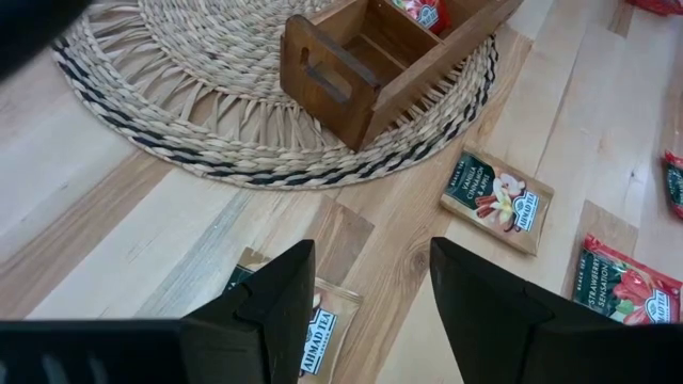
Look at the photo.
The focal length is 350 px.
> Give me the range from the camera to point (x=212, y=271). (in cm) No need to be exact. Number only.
20
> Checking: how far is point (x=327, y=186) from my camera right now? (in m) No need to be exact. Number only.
0.23
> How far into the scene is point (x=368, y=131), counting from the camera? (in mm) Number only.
225
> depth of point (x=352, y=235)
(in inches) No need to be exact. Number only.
9
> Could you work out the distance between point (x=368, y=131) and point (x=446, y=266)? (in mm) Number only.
147
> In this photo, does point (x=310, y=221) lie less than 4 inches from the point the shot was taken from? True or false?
False.
